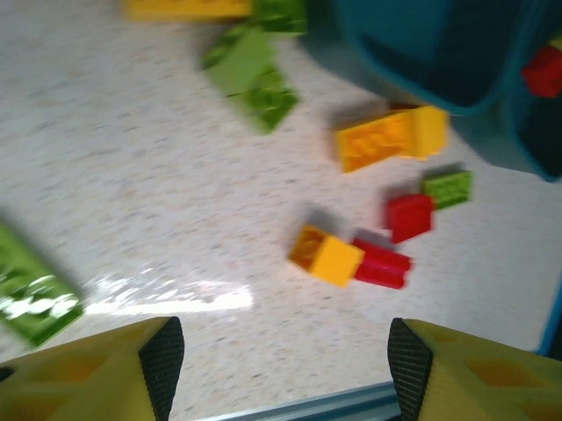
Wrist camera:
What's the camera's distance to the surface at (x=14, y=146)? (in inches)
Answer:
Around 6.5 inches.
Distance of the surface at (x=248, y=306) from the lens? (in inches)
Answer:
Around 10.0 inches.
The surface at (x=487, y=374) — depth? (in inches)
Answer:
Around 2.7 inches.
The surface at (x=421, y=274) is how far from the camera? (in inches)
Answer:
Around 13.9 inches.
